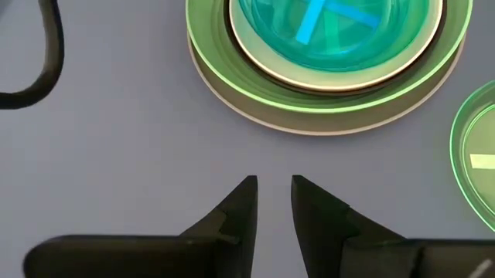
The camera is separated from the translucent green plate located at (473,127) by 8.2in.
Lining my fingers up with the translucent green plate located at (473,127) takes a sideways move of 7.0in to the right.
